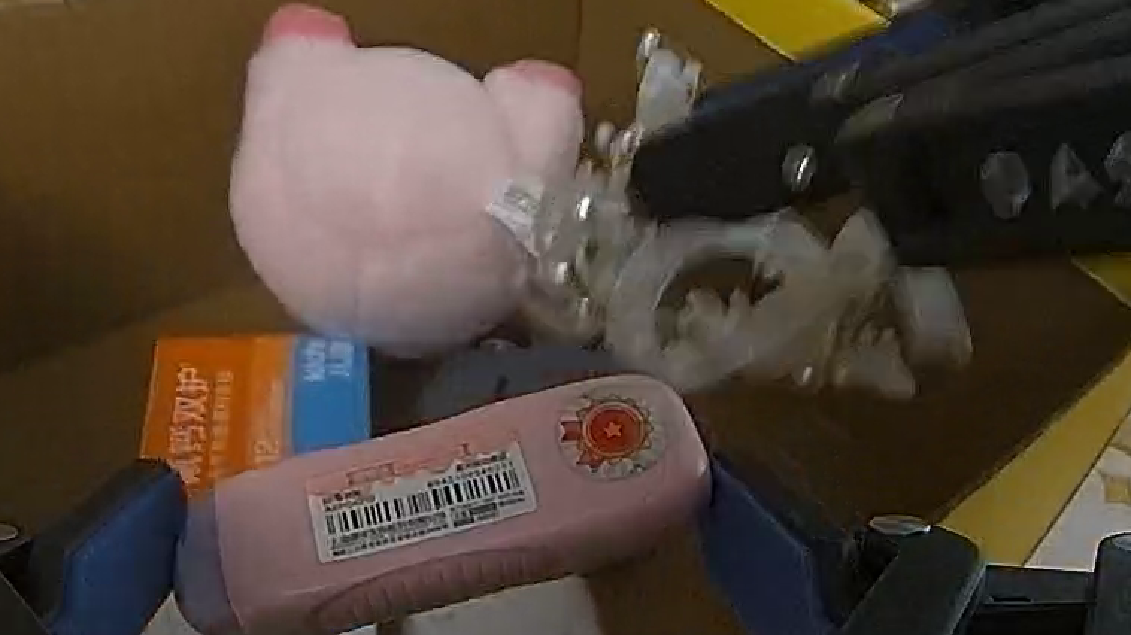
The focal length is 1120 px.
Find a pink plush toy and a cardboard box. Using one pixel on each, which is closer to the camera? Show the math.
Pink plush toy: at (373, 163), depth ≈ 24.3 cm
Cardboard box: at (0, 182), depth ≈ 27.2 cm
Compare the depths: 24.3 < 27.2
Answer: pink plush toy
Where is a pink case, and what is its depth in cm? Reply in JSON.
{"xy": [564, 479], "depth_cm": 13.8}
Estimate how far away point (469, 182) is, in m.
0.241
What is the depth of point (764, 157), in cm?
15.2
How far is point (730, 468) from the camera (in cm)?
13.6
